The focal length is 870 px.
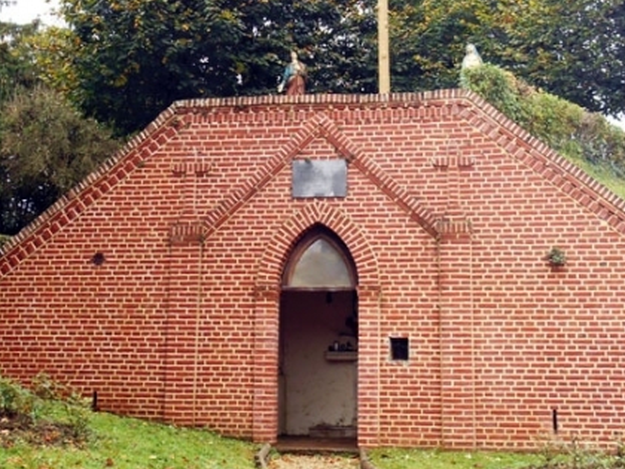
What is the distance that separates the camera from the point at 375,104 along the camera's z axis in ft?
45.8

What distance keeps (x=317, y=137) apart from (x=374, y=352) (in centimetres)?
355

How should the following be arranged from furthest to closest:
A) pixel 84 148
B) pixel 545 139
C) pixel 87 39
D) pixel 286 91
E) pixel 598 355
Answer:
pixel 84 148
pixel 87 39
pixel 545 139
pixel 286 91
pixel 598 355

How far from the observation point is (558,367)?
1284 cm

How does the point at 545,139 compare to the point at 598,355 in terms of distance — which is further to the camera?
the point at 545,139

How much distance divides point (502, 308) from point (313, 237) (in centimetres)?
322

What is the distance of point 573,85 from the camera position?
2993 centimetres

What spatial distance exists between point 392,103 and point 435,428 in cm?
511

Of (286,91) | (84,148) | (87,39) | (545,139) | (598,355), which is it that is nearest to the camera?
(598,355)

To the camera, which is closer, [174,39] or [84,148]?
[174,39]

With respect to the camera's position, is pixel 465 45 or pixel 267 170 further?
pixel 465 45

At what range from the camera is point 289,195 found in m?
14.0

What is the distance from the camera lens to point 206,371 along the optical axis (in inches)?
545

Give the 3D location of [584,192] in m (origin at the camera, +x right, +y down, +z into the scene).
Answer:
(4.11, -0.63, 13.01)

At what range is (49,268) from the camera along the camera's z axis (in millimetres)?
14424

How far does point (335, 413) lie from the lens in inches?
646

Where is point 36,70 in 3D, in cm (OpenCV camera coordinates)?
(-1066, -634, 3390)

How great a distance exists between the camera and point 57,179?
30088mm

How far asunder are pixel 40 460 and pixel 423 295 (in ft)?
20.6

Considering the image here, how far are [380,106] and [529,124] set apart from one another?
7822 millimetres

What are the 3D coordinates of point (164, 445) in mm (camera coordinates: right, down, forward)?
(-1951, 2789, 11685)

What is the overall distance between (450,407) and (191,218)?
5.08 metres

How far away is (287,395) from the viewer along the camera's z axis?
54.3 ft
